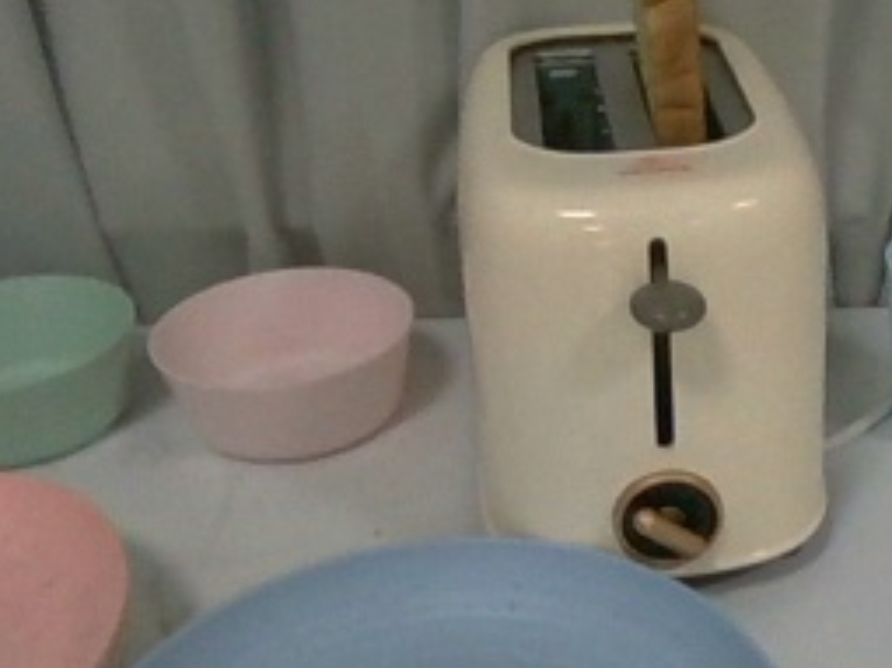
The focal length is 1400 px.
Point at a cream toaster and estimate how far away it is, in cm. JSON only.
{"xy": [641, 274], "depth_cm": 46.2}
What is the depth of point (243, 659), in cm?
48.5
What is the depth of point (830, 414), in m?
0.641
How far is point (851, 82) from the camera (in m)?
0.647
